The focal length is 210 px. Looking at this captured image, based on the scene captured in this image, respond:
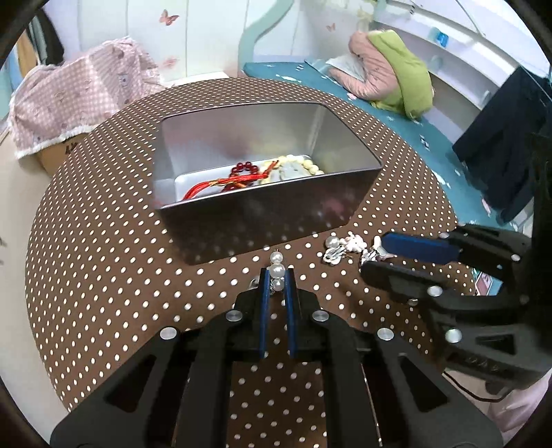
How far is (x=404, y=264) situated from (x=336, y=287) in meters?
0.075

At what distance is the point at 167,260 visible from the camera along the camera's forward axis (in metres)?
0.143

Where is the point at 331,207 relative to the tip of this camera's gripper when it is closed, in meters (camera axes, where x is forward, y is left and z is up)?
(0.014, -0.039, 0.045)

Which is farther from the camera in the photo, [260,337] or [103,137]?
[103,137]

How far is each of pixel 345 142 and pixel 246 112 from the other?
0.084 metres

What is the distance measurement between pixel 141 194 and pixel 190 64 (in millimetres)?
1457

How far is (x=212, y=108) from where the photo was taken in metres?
0.144

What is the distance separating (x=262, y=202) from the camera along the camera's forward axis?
114 millimetres

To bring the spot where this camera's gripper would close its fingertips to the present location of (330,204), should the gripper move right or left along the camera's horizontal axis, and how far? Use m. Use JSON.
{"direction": "right", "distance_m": 0.037}

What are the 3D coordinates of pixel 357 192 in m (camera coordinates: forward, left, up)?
(0.140, -0.057, 0.021)

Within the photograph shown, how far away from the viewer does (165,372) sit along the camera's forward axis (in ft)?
0.152

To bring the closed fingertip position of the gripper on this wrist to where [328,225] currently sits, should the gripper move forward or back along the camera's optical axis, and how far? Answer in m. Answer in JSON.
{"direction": "forward", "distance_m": 0.038}

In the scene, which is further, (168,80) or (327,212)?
(168,80)

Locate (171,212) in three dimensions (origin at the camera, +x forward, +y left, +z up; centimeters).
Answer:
(9.5, 5.2, 0.5)

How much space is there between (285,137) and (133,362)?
197mm

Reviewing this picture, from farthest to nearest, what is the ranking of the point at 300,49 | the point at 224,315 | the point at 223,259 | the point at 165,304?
the point at 300,49
the point at 223,259
the point at 165,304
the point at 224,315

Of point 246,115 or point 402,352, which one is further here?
point 246,115

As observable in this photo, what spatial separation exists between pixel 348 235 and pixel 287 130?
0.109m

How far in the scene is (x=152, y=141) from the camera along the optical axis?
0.714 feet

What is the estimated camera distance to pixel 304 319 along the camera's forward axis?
79 mm

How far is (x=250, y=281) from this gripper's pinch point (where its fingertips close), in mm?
23

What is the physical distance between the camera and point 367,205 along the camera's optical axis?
199mm

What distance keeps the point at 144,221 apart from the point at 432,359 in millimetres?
278

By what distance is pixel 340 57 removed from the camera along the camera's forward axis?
1082mm

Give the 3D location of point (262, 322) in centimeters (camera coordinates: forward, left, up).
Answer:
(7.7, 0.5, -4.0)

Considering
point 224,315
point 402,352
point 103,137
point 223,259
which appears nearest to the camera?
point 402,352

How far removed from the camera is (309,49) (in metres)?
1.264
